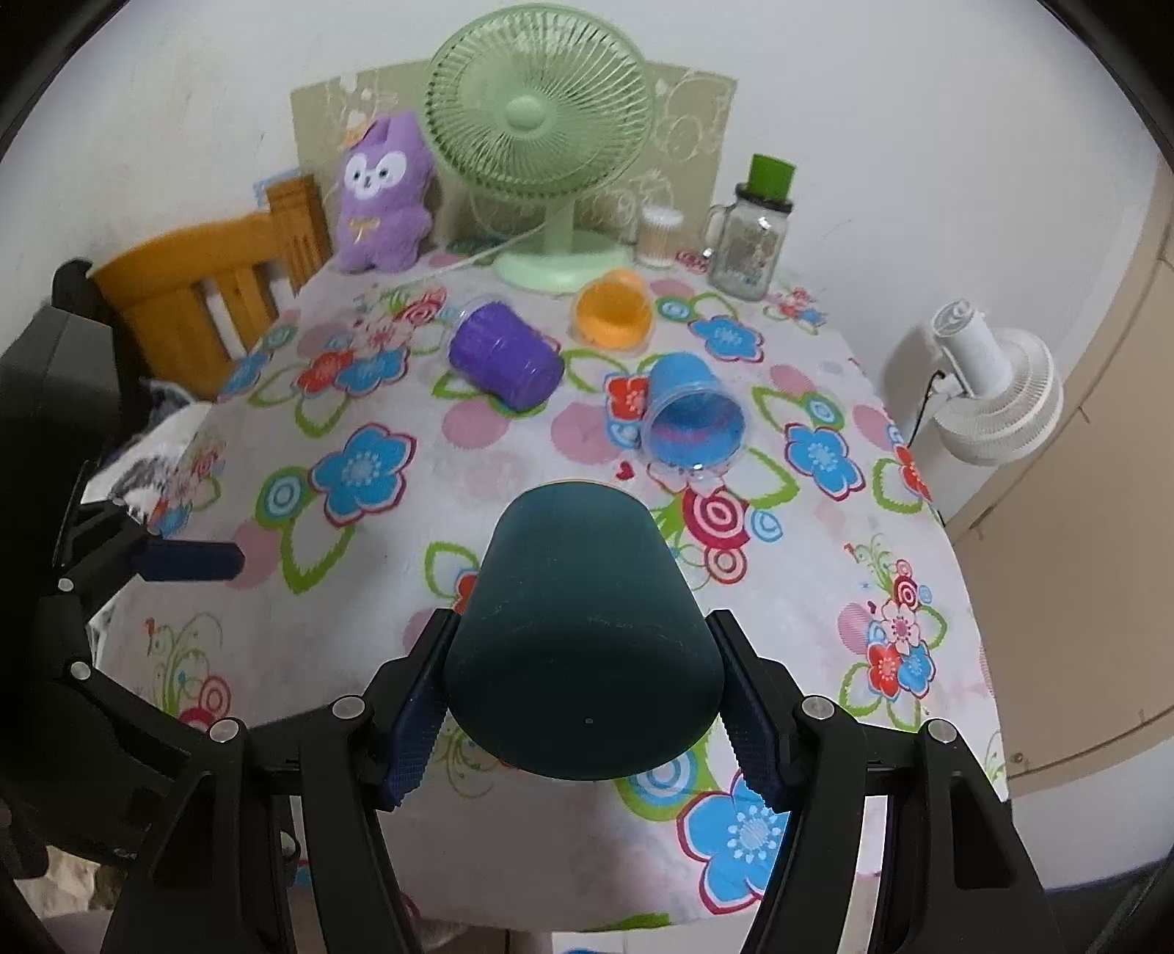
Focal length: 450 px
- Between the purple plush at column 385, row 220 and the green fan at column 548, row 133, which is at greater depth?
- The purple plush.
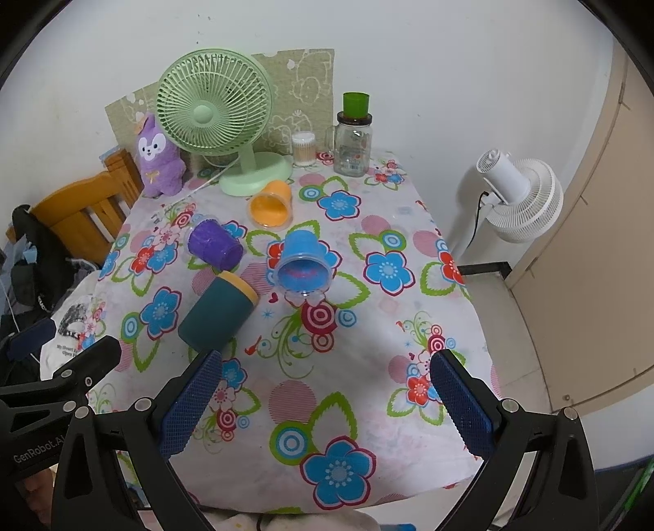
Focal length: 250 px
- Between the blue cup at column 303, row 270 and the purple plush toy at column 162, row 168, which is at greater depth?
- The purple plush toy.
